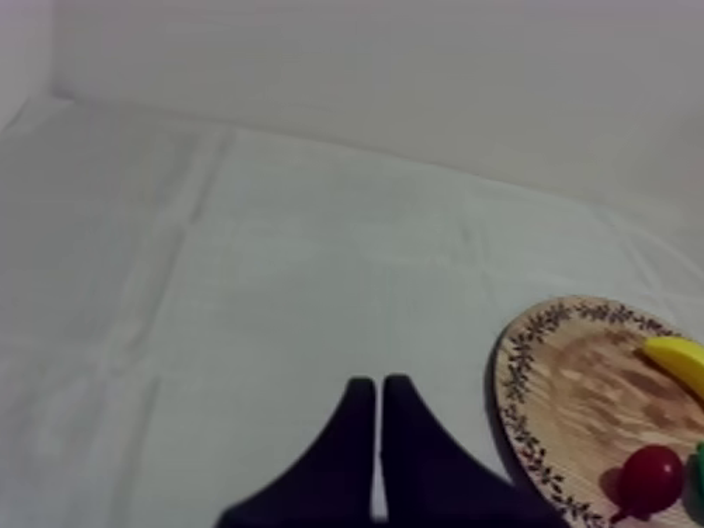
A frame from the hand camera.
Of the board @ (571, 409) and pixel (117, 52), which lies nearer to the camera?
the board @ (571, 409)
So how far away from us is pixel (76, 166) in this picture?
50.6 centimeters
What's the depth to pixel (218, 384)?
34.3 centimeters
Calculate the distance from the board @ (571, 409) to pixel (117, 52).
63.5 centimeters
